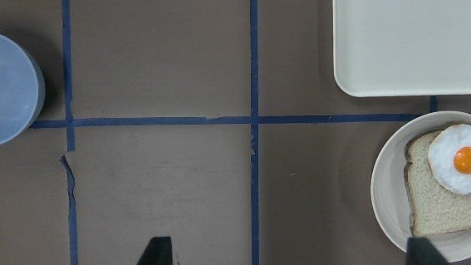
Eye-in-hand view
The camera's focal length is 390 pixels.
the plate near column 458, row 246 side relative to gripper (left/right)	Right.
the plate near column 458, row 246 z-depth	50.8 centimetres.
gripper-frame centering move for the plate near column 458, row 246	25.2 centimetres right, 16.3 centimetres down.
